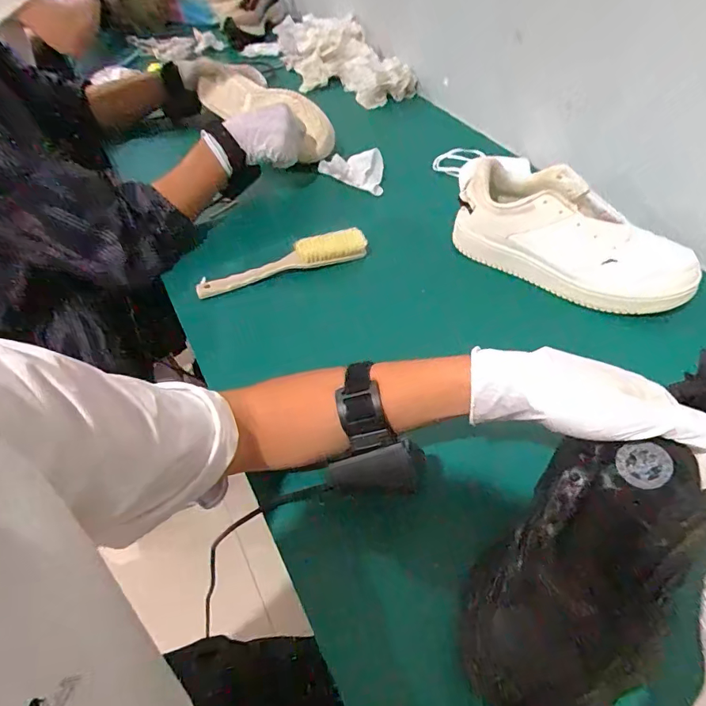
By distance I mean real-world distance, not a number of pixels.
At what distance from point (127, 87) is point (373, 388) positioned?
824 mm

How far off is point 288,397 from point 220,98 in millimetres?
662

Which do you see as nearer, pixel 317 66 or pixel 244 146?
pixel 244 146

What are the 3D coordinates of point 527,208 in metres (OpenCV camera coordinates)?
(0.197, -0.163, 0.511)

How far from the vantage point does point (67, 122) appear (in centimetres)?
82.3

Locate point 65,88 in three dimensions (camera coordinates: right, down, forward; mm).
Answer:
(-514, -473, 809)

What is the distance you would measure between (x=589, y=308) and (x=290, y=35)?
0.857 meters

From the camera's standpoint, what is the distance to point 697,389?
32.8cm

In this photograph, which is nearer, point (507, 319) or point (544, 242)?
point (544, 242)

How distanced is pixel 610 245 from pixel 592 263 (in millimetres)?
26

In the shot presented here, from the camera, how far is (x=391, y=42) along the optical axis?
3.120ft

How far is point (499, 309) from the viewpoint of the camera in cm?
61.0

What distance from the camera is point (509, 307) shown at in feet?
1.972

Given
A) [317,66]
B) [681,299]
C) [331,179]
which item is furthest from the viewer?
[317,66]

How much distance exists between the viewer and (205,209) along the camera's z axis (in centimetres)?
68.7

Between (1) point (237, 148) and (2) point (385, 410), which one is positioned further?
(1) point (237, 148)

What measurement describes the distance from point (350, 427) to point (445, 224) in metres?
0.390

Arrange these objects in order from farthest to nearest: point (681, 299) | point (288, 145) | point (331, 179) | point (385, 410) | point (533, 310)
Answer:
point (331, 179), point (288, 145), point (533, 310), point (681, 299), point (385, 410)

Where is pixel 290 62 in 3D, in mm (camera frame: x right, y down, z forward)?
(-135, -631, 984)

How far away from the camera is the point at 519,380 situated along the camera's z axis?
31.6 cm

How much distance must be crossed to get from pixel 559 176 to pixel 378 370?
33.8cm

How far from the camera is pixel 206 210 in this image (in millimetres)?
688

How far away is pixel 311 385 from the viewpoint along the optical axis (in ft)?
1.284
